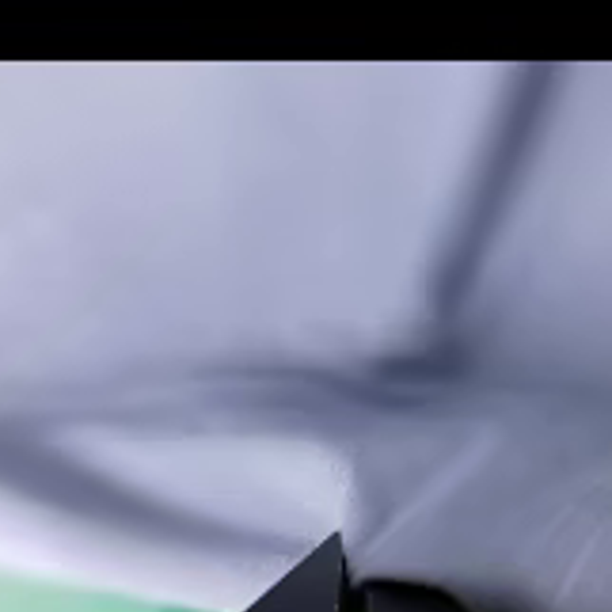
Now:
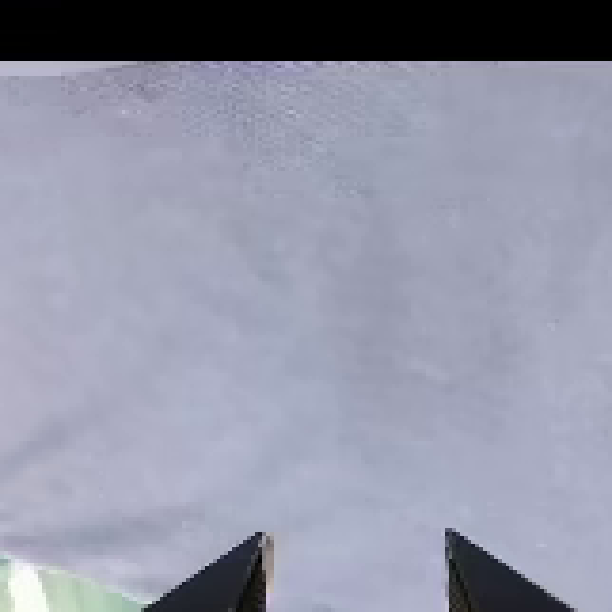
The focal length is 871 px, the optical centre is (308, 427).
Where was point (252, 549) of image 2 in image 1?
on the gripper
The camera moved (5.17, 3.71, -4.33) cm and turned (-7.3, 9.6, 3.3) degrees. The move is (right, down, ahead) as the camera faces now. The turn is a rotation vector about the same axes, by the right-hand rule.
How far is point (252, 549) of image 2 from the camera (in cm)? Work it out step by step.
Match in image 1: it moves with the camera, so can't triangulate
Depth by eye ≈ 15.7 cm
